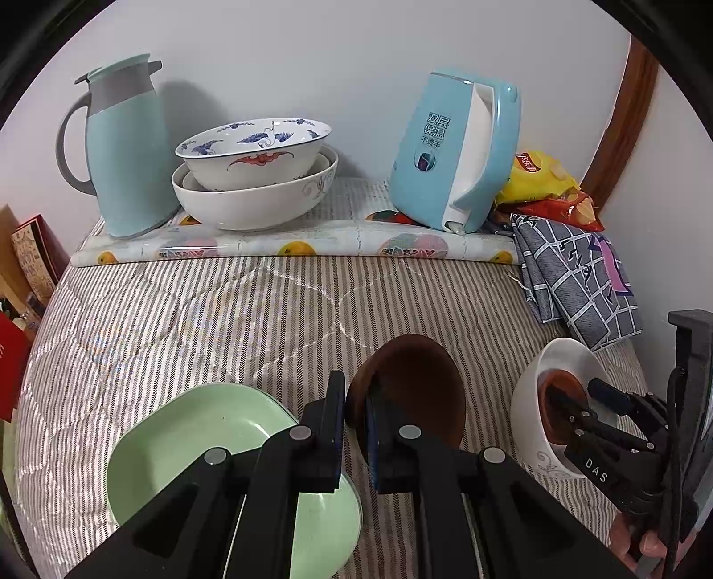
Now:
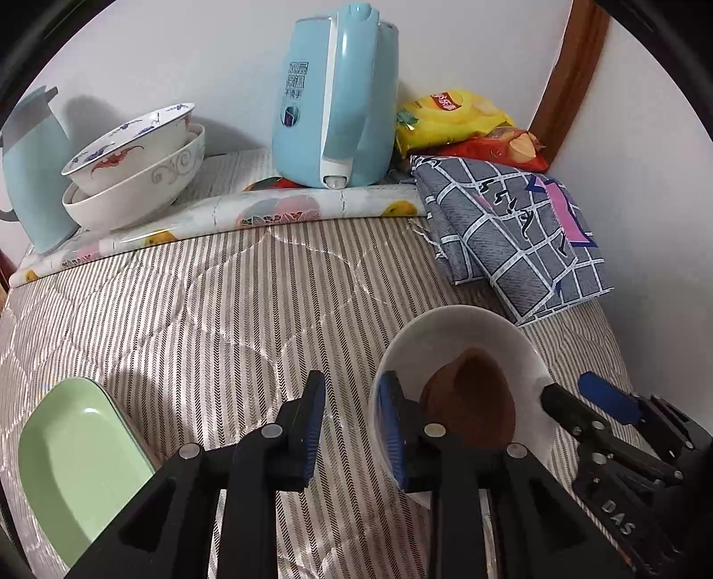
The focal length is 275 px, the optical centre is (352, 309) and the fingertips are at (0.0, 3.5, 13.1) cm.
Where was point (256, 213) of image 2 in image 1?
[398, 245]
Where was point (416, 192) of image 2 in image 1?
[513, 244]
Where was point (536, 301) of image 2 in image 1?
[599, 338]
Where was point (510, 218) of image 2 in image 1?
[577, 271]
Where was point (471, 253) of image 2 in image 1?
[556, 299]
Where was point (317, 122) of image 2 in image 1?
[450, 172]
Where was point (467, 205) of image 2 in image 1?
[557, 263]
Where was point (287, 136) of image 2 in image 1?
[417, 178]
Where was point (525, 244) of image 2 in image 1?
[588, 294]
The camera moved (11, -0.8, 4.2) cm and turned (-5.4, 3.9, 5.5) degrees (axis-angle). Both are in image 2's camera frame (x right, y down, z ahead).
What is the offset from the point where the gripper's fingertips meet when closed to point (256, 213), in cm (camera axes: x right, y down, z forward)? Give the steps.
In image 1: (398, 245)
Lens distortion: too large to triangulate
Depth by eye ≈ 23.1 cm
Right of the camera ≈ -8.8 cm
Down from the camera ≈ -8.9 cm
Offset = (right, down, depth) - fingertips = (-8.8, -8.9, 23.1) - (0.0, 3.5, 13.1) = (-8.8, -12.4, 10.0) cm
Would closing now pinch that exact spot? no
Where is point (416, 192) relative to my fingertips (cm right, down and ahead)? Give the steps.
In image 1: (513, 244)
Lens distortion: too large to triangulate
Depth by eye ≈ 26.2 cm
Right of the camera ≈ 6.7 cm
Down from the camera ≈ -12.3 cm
Offset = (right, down, depth) - fingertips = (6.7, -12.3, 26.2) - (0.0, 3.5, 13.1) = (6.7, -15.8, 13.1) cm
Would closing now pinch that exact spot? no
